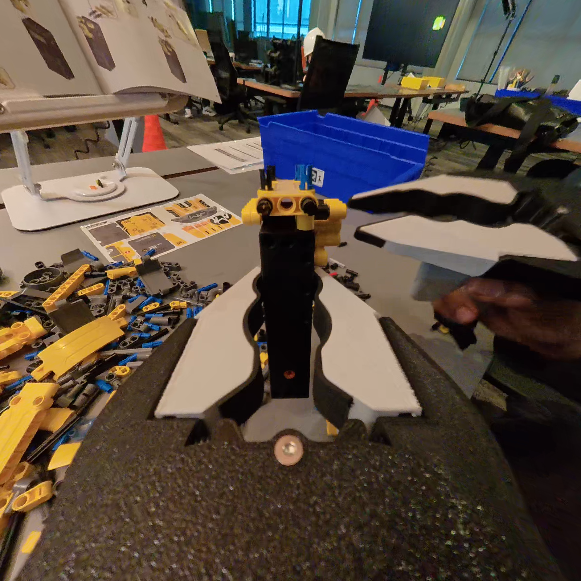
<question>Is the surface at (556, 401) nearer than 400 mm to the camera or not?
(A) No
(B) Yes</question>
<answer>B</answer>
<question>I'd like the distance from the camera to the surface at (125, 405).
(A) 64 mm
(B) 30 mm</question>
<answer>A</answer>
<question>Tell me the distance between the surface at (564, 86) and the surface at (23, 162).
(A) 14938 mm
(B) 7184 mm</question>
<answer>B</answer>
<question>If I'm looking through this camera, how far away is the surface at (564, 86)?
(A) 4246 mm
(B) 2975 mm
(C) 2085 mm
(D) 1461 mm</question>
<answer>A</answer>
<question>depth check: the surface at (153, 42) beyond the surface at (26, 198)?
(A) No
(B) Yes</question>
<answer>A</answer>
